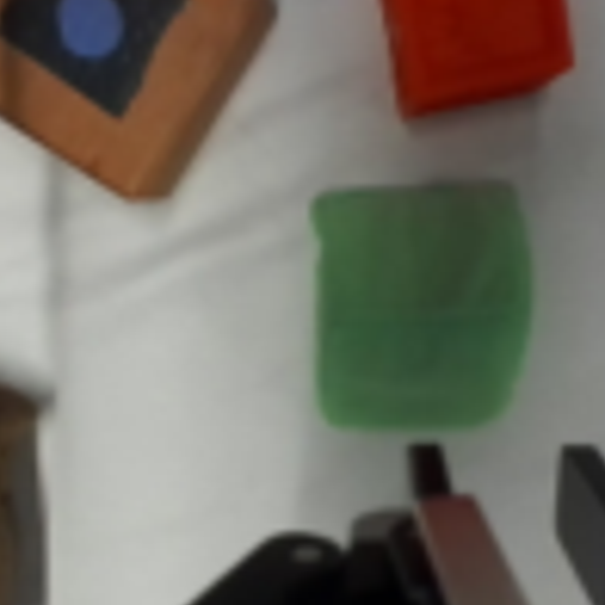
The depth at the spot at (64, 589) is 345 millimetres.
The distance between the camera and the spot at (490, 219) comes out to 289 millimetres.
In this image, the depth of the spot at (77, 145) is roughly 283 millimetres.
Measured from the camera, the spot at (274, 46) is 310 millimetres away.
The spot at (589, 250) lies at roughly 310 millimetres from the camera.
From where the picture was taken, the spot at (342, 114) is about 311 millimetres away.
